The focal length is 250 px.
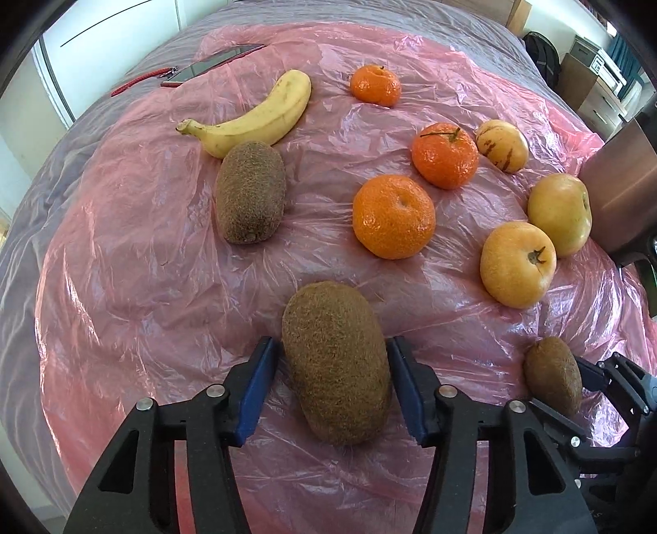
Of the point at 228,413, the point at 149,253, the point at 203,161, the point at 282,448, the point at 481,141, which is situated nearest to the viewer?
the point at 228,413

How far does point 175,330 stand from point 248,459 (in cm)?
6.8

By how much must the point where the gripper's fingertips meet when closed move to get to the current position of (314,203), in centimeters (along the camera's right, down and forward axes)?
(-0.8, -7.8, 1.3)

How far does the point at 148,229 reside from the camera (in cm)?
12.1

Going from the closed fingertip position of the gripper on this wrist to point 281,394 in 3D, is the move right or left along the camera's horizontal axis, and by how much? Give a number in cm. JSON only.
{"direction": "left", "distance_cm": 2.1}

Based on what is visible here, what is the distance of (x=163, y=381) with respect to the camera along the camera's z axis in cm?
9.2

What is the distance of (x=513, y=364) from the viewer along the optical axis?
0.112m

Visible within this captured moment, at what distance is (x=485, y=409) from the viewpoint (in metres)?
0.065

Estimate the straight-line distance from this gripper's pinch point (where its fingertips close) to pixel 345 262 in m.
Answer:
0.043

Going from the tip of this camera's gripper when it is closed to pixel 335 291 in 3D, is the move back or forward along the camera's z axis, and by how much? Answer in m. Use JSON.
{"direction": "back", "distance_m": 0.027}

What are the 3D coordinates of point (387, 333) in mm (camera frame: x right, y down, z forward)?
(28, 27, 117)

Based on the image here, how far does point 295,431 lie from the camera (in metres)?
0.094

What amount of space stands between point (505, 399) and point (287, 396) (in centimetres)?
11.8

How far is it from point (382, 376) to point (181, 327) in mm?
95

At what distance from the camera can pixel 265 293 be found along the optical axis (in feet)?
0.388

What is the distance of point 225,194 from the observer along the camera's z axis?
122 mm

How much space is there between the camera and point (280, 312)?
0.115 metres

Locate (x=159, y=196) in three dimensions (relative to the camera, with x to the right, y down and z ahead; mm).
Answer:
(-110, -52, 130)

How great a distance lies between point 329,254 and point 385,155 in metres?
0.083

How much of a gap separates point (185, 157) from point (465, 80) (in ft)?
1.037

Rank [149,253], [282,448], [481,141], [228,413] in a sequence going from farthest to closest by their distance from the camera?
[481,141]
[149,253]
[282,448]
[228,413]

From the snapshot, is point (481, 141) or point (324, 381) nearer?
point (324, 381)

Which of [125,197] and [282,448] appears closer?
[282,448]

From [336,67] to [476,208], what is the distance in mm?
188

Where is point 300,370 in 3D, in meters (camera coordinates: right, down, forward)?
(-0.011, 0.037, 0.094)

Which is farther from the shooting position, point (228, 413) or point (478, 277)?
point (478, 277)

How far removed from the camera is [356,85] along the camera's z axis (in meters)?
0.170
